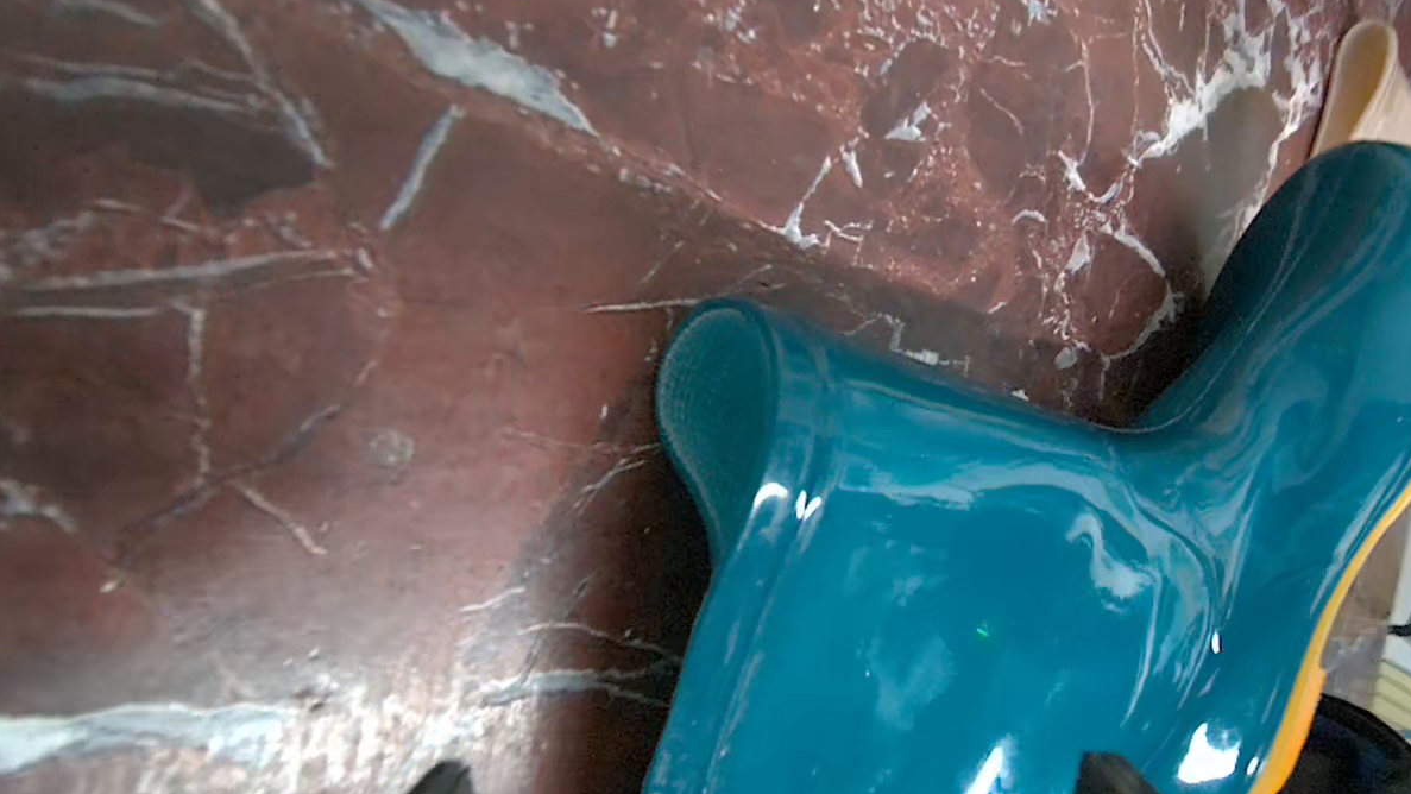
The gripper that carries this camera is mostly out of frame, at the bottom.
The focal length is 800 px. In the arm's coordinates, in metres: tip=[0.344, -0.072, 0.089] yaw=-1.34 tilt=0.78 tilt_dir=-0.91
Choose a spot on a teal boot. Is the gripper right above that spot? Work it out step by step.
Teal boot: pixel (1003, 590)
Spot straight below the gripper: (517, 577)
Error right in the picture ≈ 0.094 m
Error up in the picture ≈ -0.018 m
Picture right, in the arm's axes = (cos(yaw), sin(yaw)) = (cos(-1.34), sin(-1.34)) = (0.229, -0.973)
Picture up, in the arm's axes = (-sin(yaw), cos(yaw)) = (0.973, 0.229)
Move = error right * picture right + error up * picture up = 0.094 * (0.229, -0.973) + (-0.018) * (0.973, 0.229) = (0.004, -0.096) m
Target = tip + move = (0.344, -0.072) + (0.004, -0.096) = (0.348, -0.168) m
Distance to move = sqrt(0.004^2 + (-0.096)^2) = 0.096 m
Lined up (within 0.02 m)? 0.096 >= 0.02, so no
